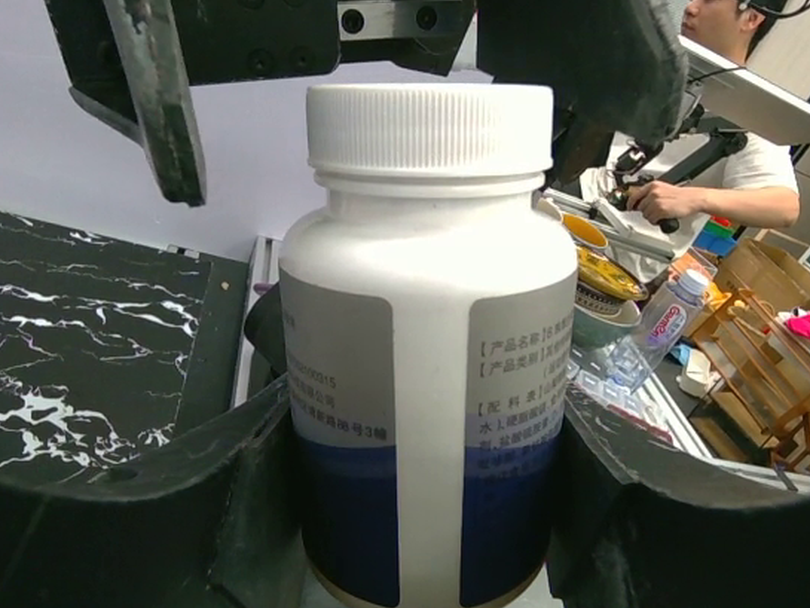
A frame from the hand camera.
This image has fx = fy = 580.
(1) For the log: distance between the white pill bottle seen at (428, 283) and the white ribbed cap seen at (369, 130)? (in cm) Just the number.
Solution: 2.1
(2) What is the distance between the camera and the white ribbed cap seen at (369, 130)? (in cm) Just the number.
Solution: 7.5
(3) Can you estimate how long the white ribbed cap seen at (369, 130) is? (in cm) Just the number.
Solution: 3.5
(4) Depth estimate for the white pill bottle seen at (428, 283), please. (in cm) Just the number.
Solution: 7.6
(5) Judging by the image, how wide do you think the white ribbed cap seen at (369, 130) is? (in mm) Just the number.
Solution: 11
